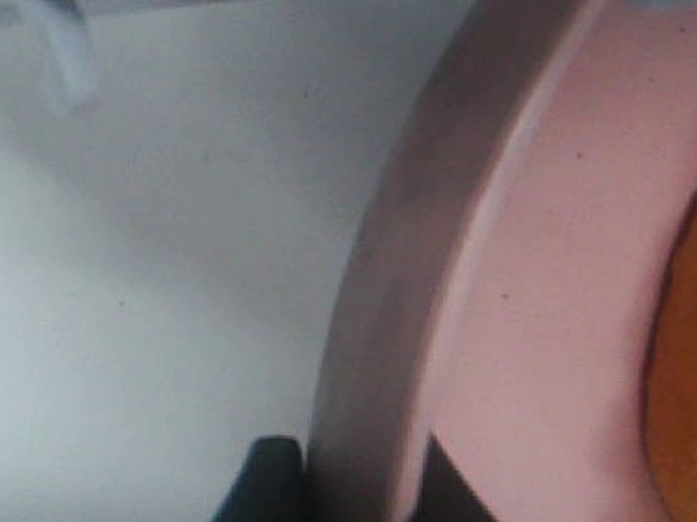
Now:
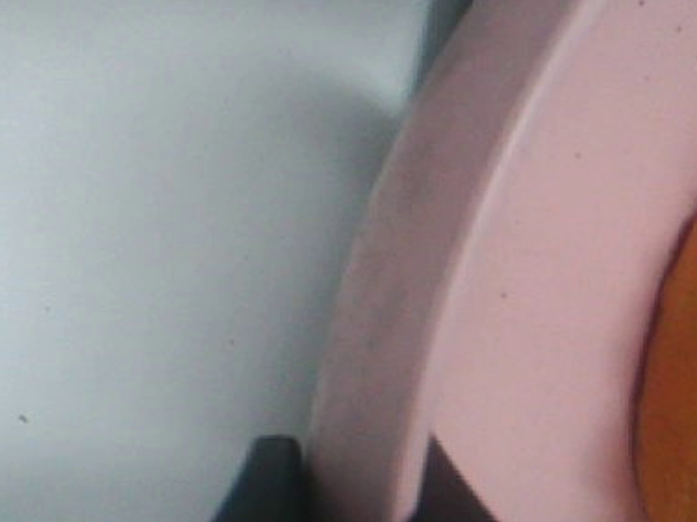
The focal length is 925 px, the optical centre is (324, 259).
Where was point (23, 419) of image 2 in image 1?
hidden
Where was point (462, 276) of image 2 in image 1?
moved
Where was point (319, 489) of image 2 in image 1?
on the gripper
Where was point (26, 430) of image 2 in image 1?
hidden
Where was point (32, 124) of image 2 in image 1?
hidden
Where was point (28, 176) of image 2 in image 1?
hidden
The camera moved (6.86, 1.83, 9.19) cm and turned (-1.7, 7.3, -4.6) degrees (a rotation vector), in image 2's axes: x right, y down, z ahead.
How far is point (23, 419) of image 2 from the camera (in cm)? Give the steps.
Match in image 1: hidden, so can't triangulate
Depth by eye ≈ 21.5 cm
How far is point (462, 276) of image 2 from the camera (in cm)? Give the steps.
Match in image 1: it moved, so can't triangulate
Depth by eye ≈ 8.6 cm
